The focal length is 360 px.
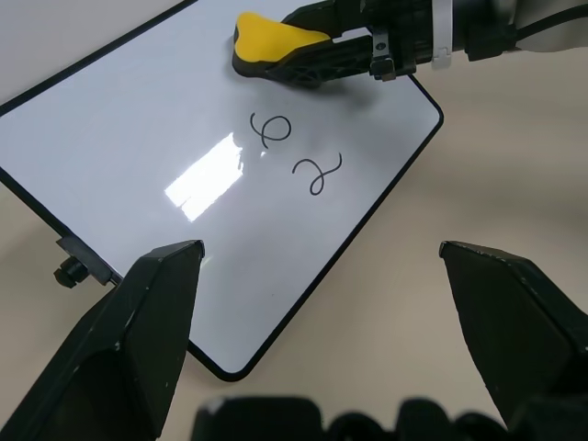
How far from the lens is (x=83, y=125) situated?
0.19m

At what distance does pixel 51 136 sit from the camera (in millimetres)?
187

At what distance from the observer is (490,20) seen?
20.4 centimetres

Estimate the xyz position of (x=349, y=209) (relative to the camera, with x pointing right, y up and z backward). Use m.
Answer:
(0.038, 0.009, -0.252)

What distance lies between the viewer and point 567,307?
65mm

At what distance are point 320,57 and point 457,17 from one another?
0.268 feet

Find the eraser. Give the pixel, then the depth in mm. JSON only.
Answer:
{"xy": [271, 41], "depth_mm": 236}

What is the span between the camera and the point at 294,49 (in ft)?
0.78

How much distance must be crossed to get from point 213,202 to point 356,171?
10.5cm

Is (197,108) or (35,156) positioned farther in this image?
(197,108)

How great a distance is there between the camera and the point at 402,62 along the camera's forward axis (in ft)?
0.73

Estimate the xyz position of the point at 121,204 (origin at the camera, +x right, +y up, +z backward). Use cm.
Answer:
(-9.3, 1.0, -19.4)

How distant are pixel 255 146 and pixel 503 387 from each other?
0.19 m

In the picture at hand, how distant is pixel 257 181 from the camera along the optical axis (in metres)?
0.23

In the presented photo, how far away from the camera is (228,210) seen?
0.712 ft

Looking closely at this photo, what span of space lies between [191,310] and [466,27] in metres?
0.22

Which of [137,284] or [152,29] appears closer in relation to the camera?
[137,284]

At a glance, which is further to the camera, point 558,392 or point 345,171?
point 345,171
